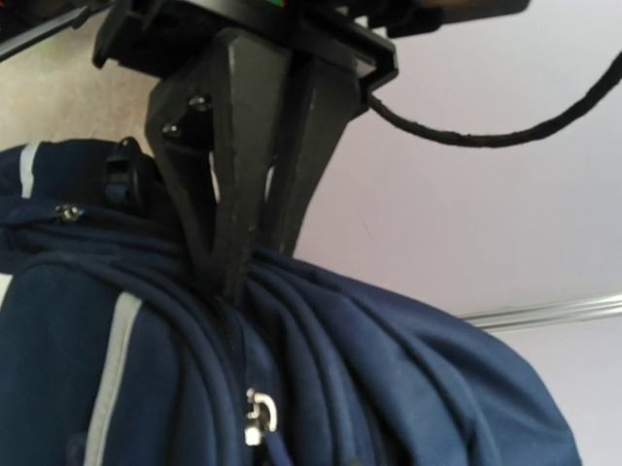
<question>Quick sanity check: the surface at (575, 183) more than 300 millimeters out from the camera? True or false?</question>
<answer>true</answer>
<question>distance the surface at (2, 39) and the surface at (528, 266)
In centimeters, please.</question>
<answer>My estimate is 82 centimeters.</answer>
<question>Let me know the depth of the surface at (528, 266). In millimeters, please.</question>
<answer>Somewhere near 802 millimeters.</answer>
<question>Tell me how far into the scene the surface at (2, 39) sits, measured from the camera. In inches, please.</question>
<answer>It's about 17 inches away.</answer>
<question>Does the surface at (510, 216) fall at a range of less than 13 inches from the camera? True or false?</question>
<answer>false</answer>
